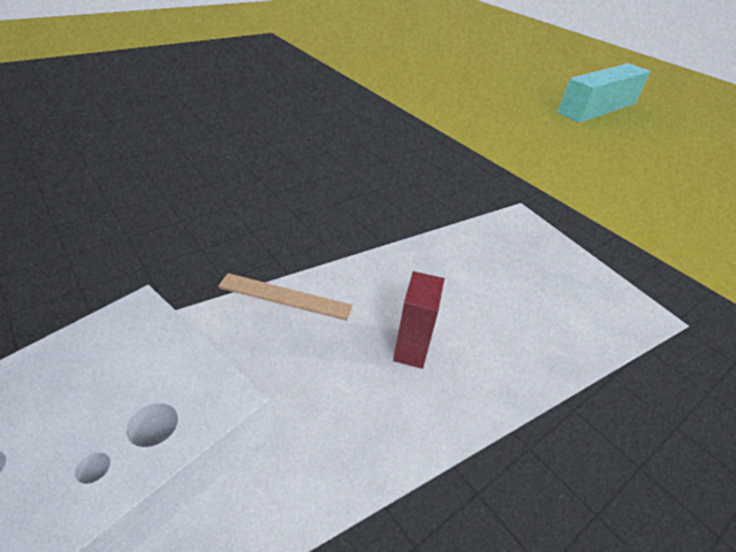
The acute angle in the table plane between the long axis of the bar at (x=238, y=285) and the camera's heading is 79°.
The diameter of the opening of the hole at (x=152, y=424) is 0.03 m.
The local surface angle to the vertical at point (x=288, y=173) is 90°.
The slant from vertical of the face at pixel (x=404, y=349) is 0°.
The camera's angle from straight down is 47°.
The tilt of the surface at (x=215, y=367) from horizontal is 0°.
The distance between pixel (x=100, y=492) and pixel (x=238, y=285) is 0.22 m.
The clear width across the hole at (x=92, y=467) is 0.02 m.
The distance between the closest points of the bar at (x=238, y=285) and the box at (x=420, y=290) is 0.05 m.
